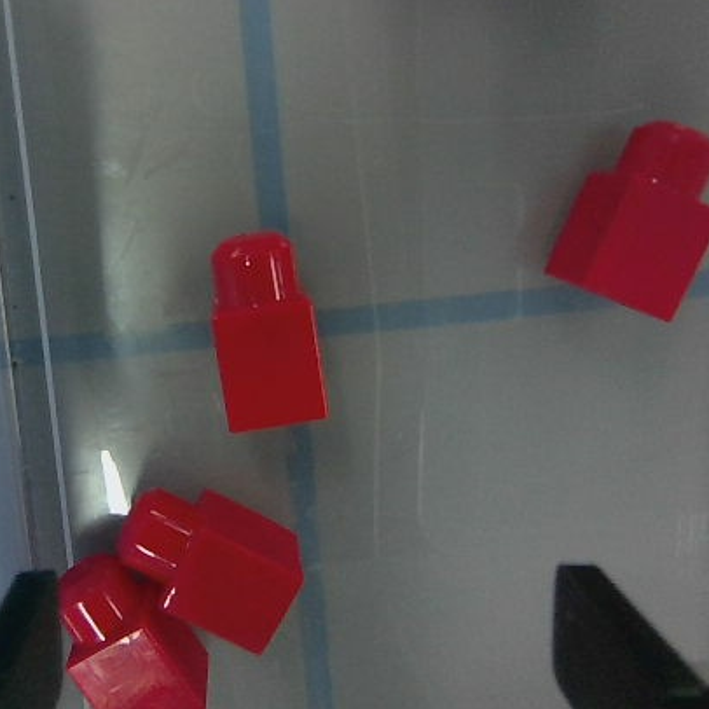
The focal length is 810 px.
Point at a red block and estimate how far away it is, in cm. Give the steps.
Pixel: (636, 238)
Edges: (608, 297), (686, 128)
Span in pixels = √((686 - 608)² + (297 - 128)²) = 186 px
True span ≈ 5.7 cm
Depth = focal length × true span / span in pixels = 810 × 5.7 / 186 = 24.8 cm
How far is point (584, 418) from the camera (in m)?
0.289
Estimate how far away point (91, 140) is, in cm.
26.6
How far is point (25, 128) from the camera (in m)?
0.265
